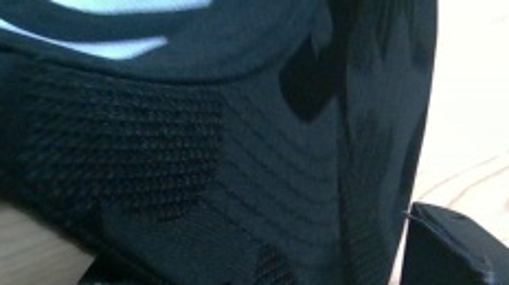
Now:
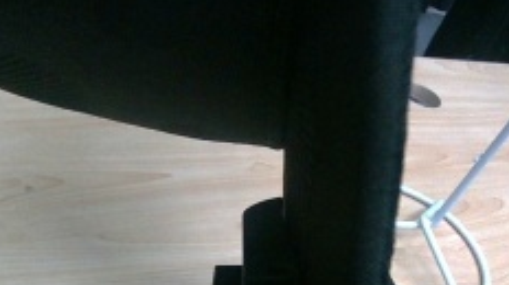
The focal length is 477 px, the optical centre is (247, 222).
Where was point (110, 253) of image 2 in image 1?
out of view
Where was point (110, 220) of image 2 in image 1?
out of view
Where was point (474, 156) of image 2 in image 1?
out of view
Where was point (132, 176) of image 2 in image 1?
out of view
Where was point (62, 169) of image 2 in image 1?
out of view
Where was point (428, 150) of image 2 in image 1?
out of view
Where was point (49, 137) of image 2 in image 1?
out of view
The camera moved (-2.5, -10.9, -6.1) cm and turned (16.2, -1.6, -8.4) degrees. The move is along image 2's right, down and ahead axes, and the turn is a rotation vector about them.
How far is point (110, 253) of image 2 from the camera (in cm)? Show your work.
Match in image 1: out of view, so can't triangulate
Depth by eye ~ 27.6 cm
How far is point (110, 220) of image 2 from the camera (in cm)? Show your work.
Match in image 1: out of view, so can't triangulate
Depth by eye ~ 29.3 cm
